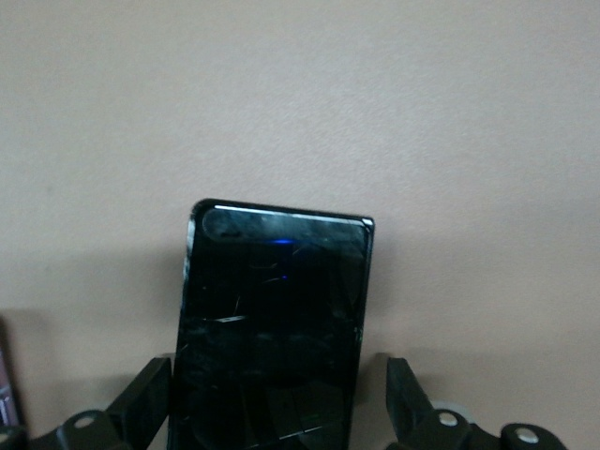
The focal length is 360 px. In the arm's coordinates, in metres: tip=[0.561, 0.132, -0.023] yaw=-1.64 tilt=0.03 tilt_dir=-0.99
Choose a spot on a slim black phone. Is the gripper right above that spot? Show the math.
Slim black phone: pixel (272, 327)
Going straight down, the gripper lands at: (280, 366)
Gap right in the picture ≈ -0.001 m
Gap up in the picture ≈ 0.027 m
Picture right, in the arm's axes = (cos(yaw), sin(yaw)) = (cos(-1.64), sin(-1.64)) = (-0.069, -0.998)
Picture up, in the arm's axes = (-sin(yaw), cos(yaw)) = (0.998, -0.069)
Move = gap right × picture right + gap up × picture up = -0.001 × (-0.069, -0.998) + 0.027 × (0.998, -0.069) = (0.027, -0.001) m
New position = tip + move = (0.561, 0.132) + (0.027, -0.001) = (0.588, 0.131) m
Length of the move = √(0.027² + (-0.001)²) = 0.027 m
Lined up (within 0.02 m)? 0.027 ≥ 0.02, so no
